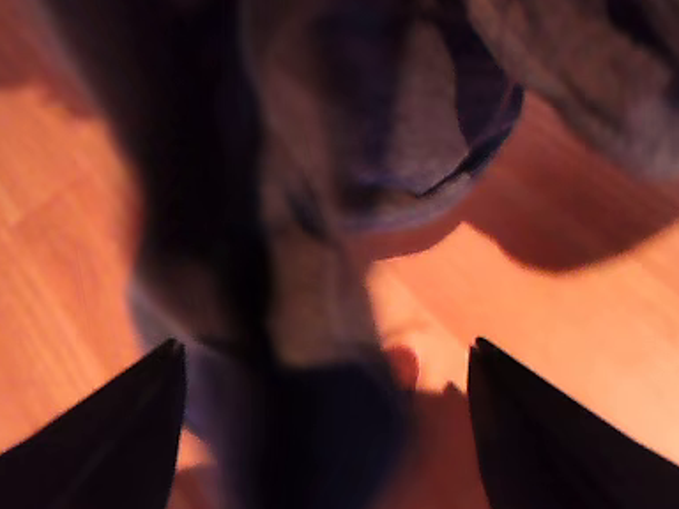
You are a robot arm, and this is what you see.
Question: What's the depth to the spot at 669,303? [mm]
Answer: 253 mm

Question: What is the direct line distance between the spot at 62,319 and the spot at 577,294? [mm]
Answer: 173 mm

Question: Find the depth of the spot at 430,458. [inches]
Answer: 9.5 in

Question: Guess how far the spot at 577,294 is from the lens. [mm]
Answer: 259 mm

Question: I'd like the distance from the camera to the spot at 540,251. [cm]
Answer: 26.6 cm

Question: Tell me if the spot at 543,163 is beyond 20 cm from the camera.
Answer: Yes

